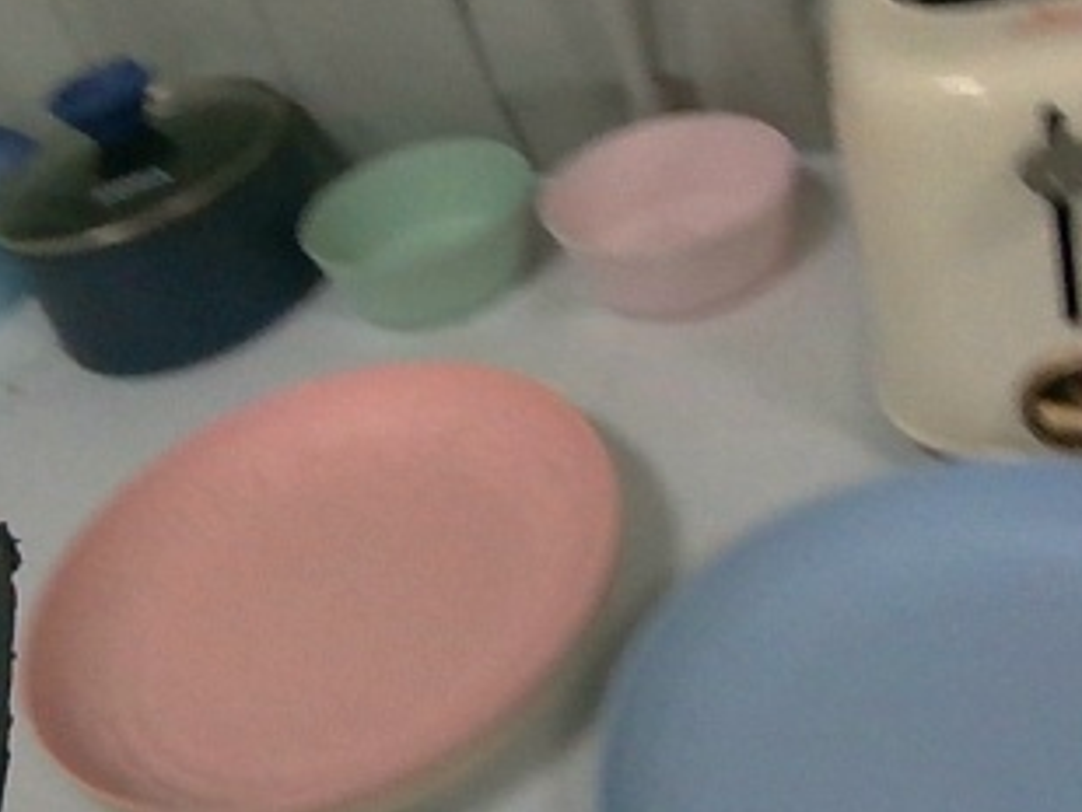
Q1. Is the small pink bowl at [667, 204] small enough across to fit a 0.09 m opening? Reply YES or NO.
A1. NO

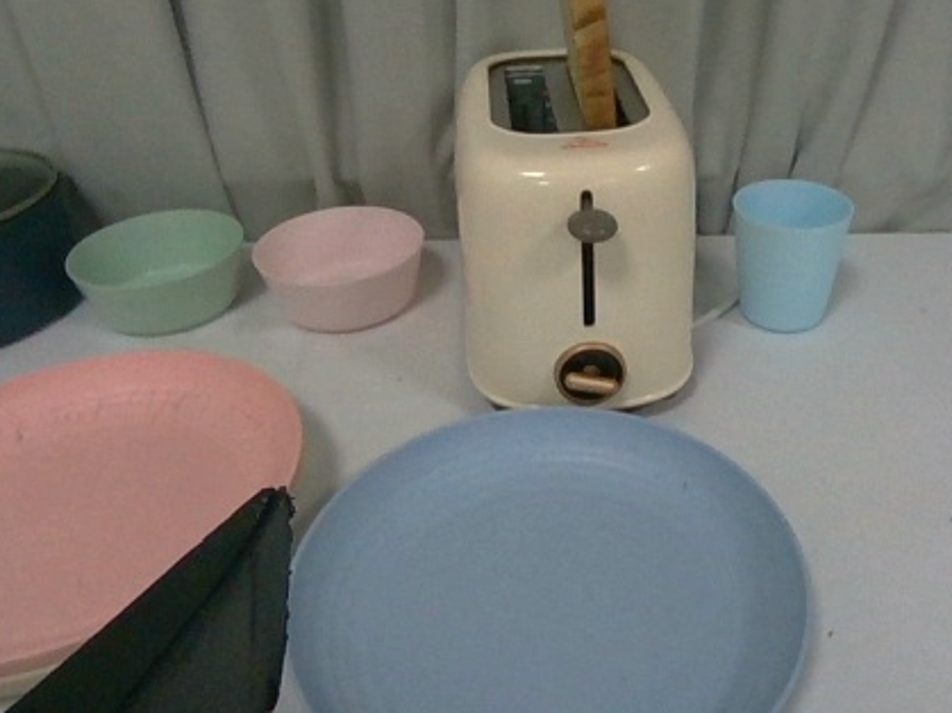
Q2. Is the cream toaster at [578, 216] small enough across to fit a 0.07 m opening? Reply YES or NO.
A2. NO

